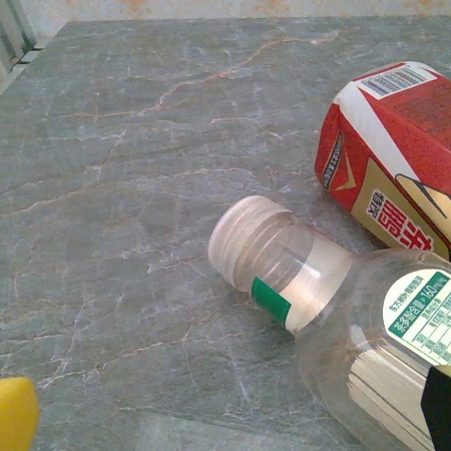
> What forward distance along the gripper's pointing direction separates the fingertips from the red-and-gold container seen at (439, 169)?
Roughly 8.3 cm
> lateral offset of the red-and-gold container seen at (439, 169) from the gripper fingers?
8.3 cm right
